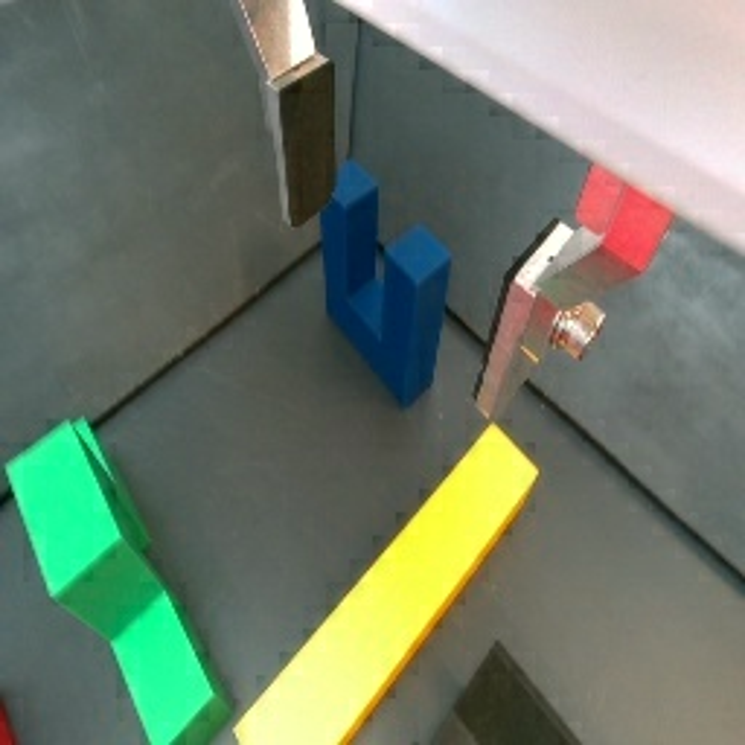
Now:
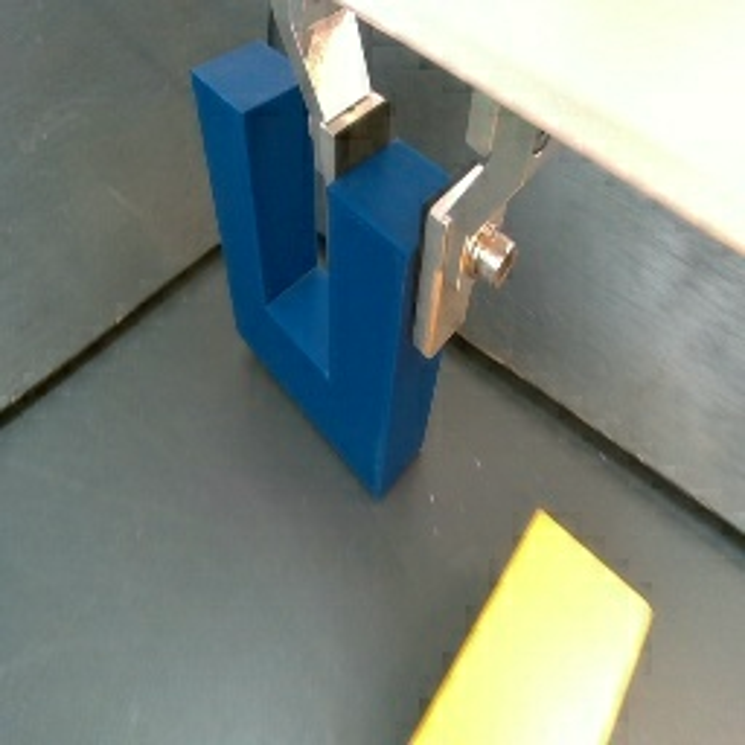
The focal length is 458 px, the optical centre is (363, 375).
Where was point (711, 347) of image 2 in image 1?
[604, 348]
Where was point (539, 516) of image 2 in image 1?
[491, 424]
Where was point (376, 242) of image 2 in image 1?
[418, 284]
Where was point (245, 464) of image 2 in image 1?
[335, 385]
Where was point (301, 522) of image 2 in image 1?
[366, 419]
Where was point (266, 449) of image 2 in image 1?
[346, 378]
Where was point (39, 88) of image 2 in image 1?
[221, 150]
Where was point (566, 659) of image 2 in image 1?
[493, 485]
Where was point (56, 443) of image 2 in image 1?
[227, 362]
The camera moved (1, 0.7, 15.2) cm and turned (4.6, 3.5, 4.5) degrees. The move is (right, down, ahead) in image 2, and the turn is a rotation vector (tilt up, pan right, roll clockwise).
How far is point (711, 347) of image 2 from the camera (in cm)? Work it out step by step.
In image 1: (604, 348)
Lens distortion: small
With the camera's turn undone = (604, 348) rotated by (-4.6, -3.5, -4.5) degrees = (567, 368)
Shift in x = 567 - 711 = -144 px
Pixels from centre = 567 - 363 = 204 px
Depth = (focal length × move right - pixels from centre × move ahead) / shift = (458 × 1 - 204 × 15.2) / (-144) = (458 - 3100.8) / (-144) = -2642.8 / (-144) = 18.4 cm
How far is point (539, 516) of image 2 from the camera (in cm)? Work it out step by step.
In image 1: (491, 424)
Lens distortion: small, but non-square pixels can throw off triangulation
Estimated depth ≈ 15.0 cm
